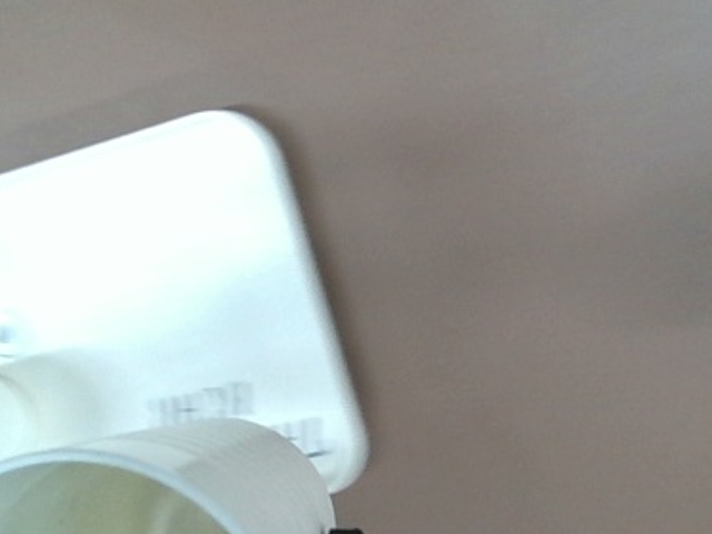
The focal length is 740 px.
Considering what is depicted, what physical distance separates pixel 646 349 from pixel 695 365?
26mm

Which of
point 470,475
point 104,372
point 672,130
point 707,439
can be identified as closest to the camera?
point 672,130

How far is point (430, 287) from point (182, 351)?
14.9cm

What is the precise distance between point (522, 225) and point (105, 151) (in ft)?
0.74

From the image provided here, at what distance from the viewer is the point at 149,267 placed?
1.368 ft

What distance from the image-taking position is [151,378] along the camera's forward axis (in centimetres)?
43.3

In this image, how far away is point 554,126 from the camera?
0.36 m

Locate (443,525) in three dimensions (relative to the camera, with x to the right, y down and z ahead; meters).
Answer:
(0.051, 0.149, 0.418)

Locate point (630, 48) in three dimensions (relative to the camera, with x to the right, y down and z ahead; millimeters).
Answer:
(127, -100, 341)

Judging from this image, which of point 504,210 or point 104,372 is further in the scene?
point 104,372

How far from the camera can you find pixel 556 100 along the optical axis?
35.3 centimetres

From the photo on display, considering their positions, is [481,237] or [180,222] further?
[180,222]

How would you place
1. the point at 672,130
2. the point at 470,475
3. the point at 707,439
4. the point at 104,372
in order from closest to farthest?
the point at 672,130 < the point at 707,439 < the point at 470,475 < the point at 104,372

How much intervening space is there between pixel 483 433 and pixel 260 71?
0.739ft

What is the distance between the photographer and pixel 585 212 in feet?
1.19

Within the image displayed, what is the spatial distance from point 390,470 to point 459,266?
4.97 inches

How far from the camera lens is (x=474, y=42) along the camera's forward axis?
1.165ft

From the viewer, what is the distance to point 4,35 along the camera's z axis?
40.5cm

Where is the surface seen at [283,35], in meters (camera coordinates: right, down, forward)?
(-0.036, -0.115, 0.373)

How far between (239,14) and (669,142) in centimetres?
21.8

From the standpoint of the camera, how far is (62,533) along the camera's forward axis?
16.5 centimetres

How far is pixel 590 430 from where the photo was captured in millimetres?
386

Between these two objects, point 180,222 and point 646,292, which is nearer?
point 646,292
